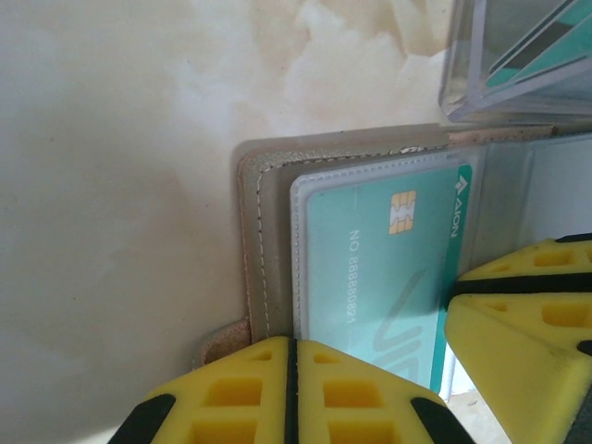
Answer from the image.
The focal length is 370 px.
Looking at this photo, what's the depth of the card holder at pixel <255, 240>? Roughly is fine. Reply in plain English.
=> I'd say 83 mm.
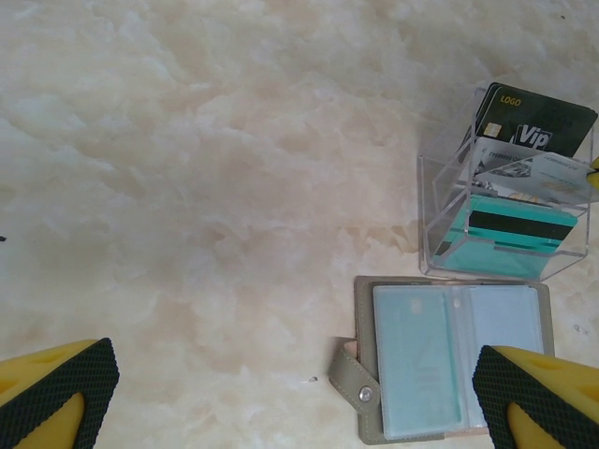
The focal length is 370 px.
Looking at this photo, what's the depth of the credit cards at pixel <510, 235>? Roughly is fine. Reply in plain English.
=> I'd say 253 mm.
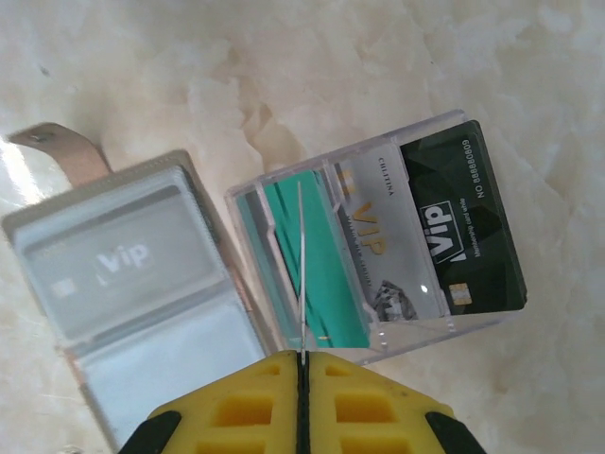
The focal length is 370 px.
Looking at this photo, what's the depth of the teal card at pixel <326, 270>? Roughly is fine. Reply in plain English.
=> I'd say 184 mm.
